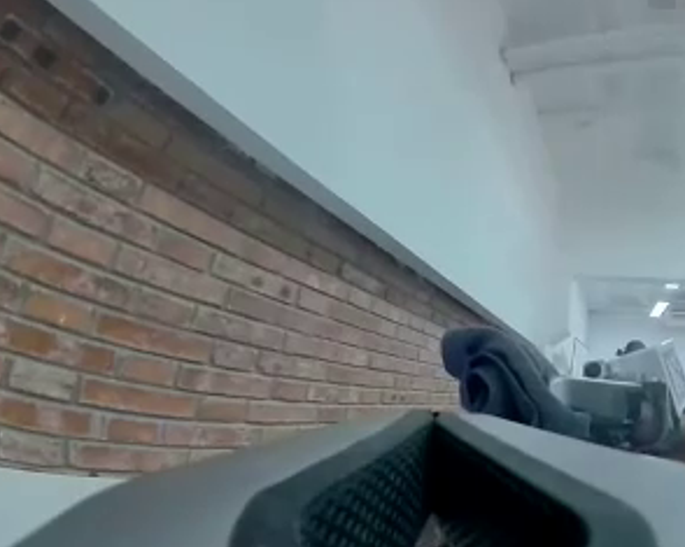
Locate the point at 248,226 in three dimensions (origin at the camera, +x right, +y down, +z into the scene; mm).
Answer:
(-214, -103, 804)

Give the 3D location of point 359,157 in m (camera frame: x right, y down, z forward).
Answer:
(0.037, -0.287, 0.846)

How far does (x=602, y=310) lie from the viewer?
3.462m

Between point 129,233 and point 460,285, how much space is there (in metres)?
1.115

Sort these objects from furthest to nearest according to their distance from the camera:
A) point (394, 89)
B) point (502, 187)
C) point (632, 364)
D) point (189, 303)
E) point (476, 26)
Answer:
point (502, 187) → point (476, 26) → point (394, 89) → point (189, 303) → point (632, 364)

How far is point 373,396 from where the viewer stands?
1.186 meters

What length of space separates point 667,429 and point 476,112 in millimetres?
1477

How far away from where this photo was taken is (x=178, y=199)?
2.229 feet

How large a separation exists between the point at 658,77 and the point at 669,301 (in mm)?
2691

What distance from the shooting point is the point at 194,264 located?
71.8 centimetres

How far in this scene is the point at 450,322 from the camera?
1.618 metres

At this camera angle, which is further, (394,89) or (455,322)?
(455,322)

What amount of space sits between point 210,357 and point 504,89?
1.893 metres

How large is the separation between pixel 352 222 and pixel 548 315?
2521mm

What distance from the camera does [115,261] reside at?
605 millimetres

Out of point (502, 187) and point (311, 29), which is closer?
point (311, 29)

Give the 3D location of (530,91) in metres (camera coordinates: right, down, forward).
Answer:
(1.305, -1.322, 2.097)

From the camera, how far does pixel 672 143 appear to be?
1.906 m

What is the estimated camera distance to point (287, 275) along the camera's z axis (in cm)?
89.7

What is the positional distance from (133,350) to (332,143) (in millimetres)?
582

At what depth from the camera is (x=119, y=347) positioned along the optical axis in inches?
24.31

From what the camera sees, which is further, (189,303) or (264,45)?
(189,303)

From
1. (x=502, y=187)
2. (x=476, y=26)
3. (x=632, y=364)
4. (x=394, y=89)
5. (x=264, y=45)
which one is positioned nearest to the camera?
(x=632, y=364)
